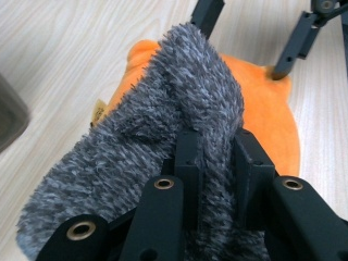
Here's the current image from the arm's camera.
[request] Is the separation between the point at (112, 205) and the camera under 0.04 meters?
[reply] no
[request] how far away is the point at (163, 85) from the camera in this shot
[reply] 0.093 meters from the camera.
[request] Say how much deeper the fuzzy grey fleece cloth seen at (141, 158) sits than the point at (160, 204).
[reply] Around 0.029 meters, I think.
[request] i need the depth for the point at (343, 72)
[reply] About 0.252 meters.
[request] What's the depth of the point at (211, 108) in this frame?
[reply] It's 0.087 meters away.
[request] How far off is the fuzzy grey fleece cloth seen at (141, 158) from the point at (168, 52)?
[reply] Somewhere around 0.042 meters.
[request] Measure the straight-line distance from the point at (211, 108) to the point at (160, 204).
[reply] Roughly 0.042 meters in a straight line.
